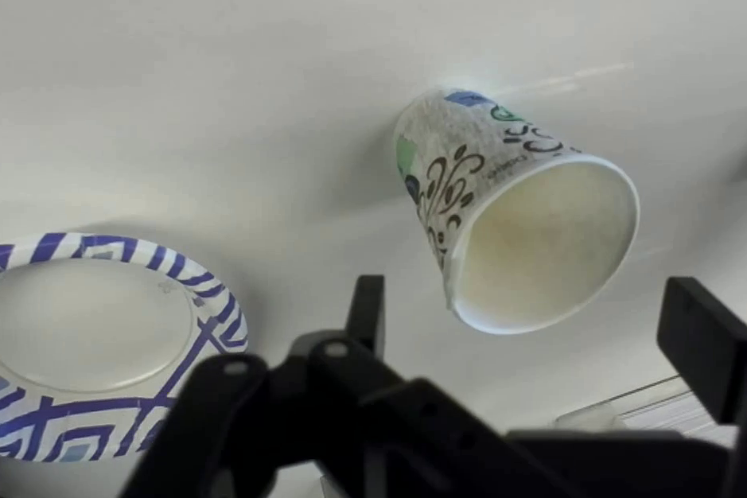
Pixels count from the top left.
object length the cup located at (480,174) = 11.6 cm
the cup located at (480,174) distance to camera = 22.7 cm
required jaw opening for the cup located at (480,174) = 8.2 cm
